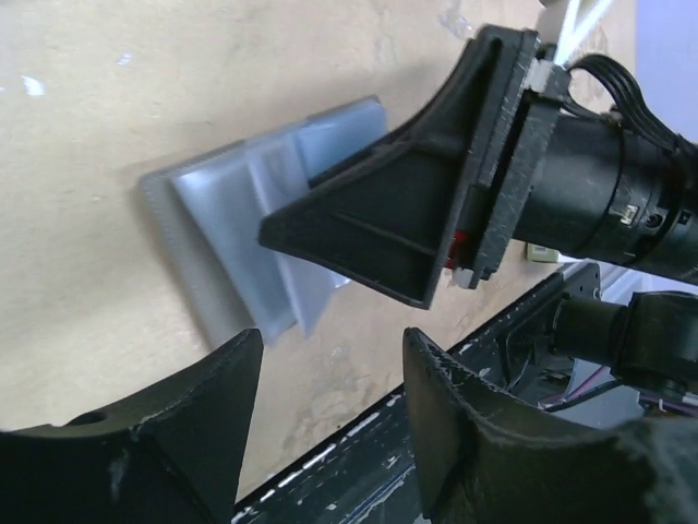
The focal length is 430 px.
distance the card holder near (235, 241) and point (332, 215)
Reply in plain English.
Straight-line distance, the card holder near (235, 241) to point (332, 215): 0.067m.
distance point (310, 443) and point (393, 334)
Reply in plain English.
Straight-line distance, point (310, 443) to point (393, 334): 0.094m.
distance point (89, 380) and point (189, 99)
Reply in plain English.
Straight-line distance, point (89, 380) to point (189, 99): 0.137m.
